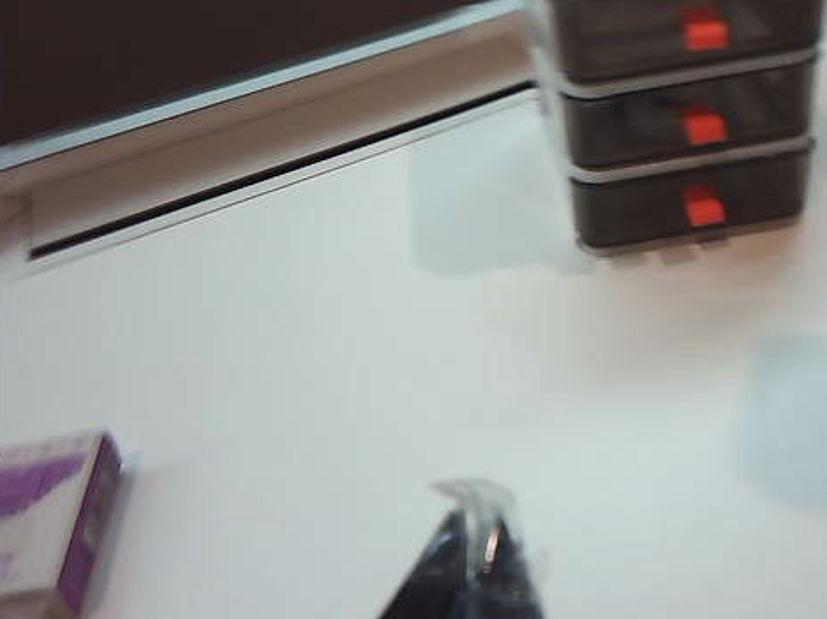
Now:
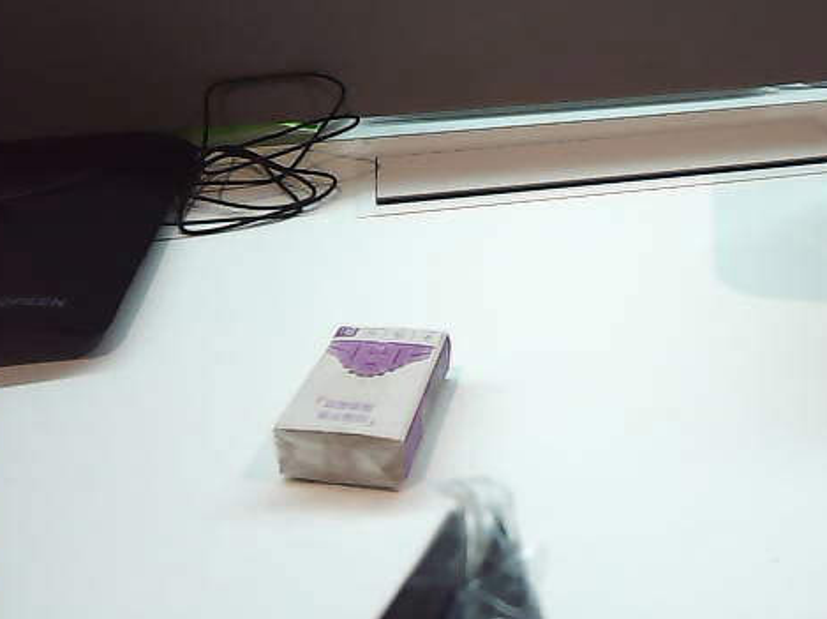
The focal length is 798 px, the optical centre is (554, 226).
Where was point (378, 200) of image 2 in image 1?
[32, 251]
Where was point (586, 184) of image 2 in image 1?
[275, 174]
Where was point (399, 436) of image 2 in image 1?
[49, 581]
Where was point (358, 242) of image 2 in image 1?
[9, 316]
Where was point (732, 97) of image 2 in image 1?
[427, 31]
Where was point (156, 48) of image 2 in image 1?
out of view
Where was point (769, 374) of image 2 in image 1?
[465, 366]
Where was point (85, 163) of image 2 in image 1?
out of view
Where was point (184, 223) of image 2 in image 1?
out of view
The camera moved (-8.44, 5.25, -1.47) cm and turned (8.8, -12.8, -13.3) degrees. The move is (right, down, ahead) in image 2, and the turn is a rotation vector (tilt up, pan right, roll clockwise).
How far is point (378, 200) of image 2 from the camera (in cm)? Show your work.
In image 1: (32, 251)
Lens distortion: small
Without the rotation = (32, 251) rotated by (-8.8, 12.8, 13.3) degrees = (248, 275)
Parallax in x = 248 - 378 = -130 px
Pixels from centre = 248 - 554 = -306 px
Depth = (focal length × move right - pixels from centre × move ahead) / parallax = (798 × (-8.44) - (-306) × (-1.47)) / (-130) = (-6735.12 - 449.82) / (-130) = -7184.94 / (-130) = 55.3 cm
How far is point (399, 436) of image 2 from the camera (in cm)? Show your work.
In image 1: (49, 581)
Lens distortion: small
Without the rotation = (49, 581) rotated by (-8.8, 12.8, 13.3) degrees = (171, 581)
Parallax in x = 171 - 399 = -228 px
Pixels from centre = 171 - 554 = -383 px
Depth = (focal length × move right - pixels from centre × move ahead) / parallax = (798 × (-8.44) - (-383) × (-1.47)) / (-228) = (-6735.12 - 563.01) / (-228) = -7298.13 / (-228) = 32.0 cm
